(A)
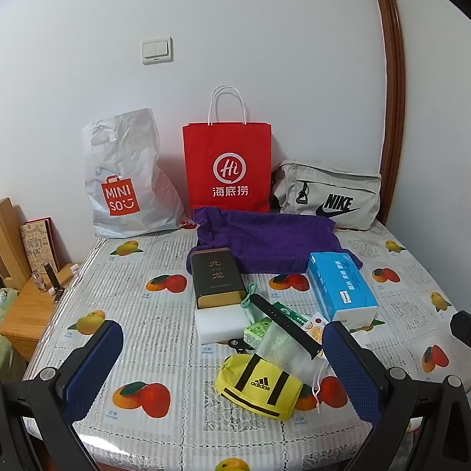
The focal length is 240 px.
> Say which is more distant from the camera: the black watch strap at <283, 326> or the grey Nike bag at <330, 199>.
the grey Nike bag
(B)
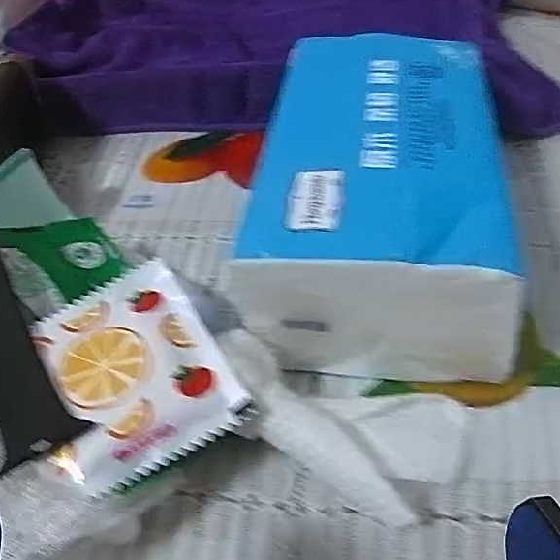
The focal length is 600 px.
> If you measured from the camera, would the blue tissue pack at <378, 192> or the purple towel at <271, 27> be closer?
the blue tissue pack
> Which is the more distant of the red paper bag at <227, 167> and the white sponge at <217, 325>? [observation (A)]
the red paper bag
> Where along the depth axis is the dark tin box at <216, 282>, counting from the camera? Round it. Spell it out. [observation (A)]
thirty-eight centimetres
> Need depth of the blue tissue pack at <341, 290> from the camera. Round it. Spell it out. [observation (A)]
thirty-six centimetres
